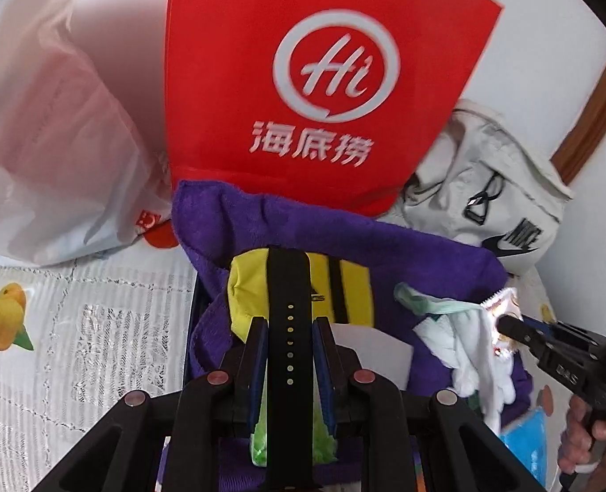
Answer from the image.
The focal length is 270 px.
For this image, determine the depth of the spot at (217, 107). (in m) 0.16
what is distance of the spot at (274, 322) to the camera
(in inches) 5
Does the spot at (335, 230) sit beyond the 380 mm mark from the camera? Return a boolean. False
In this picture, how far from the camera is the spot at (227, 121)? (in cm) 18
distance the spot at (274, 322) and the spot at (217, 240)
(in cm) 9
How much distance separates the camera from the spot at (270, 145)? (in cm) 20
